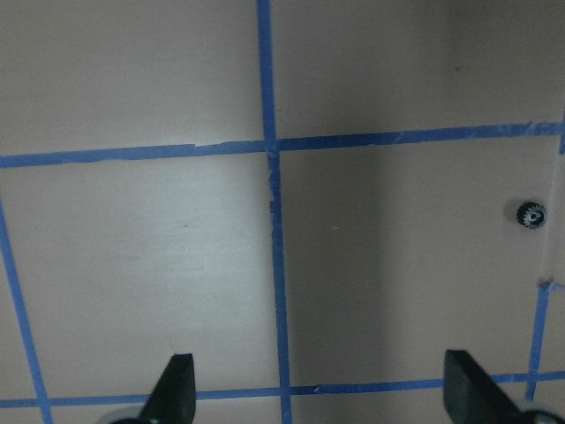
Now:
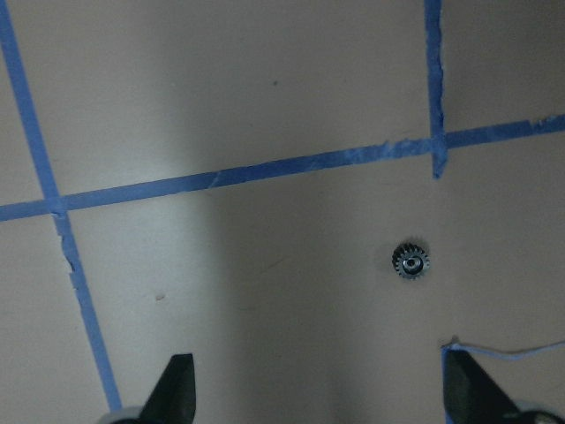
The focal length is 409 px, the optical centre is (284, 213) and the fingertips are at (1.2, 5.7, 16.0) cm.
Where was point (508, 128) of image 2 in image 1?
out of view
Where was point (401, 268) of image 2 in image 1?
[527, 219]
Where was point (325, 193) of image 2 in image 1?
[478, 156]
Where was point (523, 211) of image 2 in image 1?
out of view
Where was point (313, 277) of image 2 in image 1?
[456, 221]
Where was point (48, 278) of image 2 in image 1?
[253, 203]
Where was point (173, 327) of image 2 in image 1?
[340, 253]
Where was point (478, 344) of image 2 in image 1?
out of view
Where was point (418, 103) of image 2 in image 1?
[558, 96]
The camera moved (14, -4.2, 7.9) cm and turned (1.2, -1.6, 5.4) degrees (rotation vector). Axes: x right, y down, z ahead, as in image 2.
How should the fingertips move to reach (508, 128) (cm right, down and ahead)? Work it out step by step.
In image 1: out of view, so can't triangulate
Estimated depth ≈ 24.8 cm
Right of the camera = (x - centre x) * depth / focal length = (508 - 284) * 24.8 / 409 = 13.6 cm
Down from the camera = (y - centre y) * depth / focal length = (128 - 213) * 24.8 / 409 = -5.2 cm
Offset = (right, down, depth) - fingertips = (13.6, -5.2, 24.8) - (1.2, 5.7, 16.0) = (12.4, -10.9, 8.8) cm
Is that point where the fingertips would close? no
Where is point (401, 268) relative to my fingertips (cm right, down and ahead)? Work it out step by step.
In image 1: (527, 219)
Lens distortion: small
Without the rotation = (527, 219) rotated by (-1.2, 1.6, -5.4) degrees = (543, 204)
Disparity in x = 543 - 401 = 142 px
Pixels from centre = 543 - 284 = 259 px
Depth = (focal length * move right - pixels from centre * move ahead) / disparity = (409 * 14 - 259 * 7.9) / 142 = (5726 - 2046.1) / 142 = 3679.9 / 142 = 25.9 cm
Right of the camera = (x - centre x) * depth / focal length = (401 - 284) * 25.9 / 409 = 7.4 cm
Down from the camera = (y - centre y) * depth / focal length = (268 - 213) * 25.9 / 409 = 3.5 cm
Offset = (right, down, depth) - fingertips = (7.4, 3.5, 25.9) - (1.2, 5.7, 16.0) = (6.2, -2.2, 9.9) cm
Is that point where the fingertips would close? no
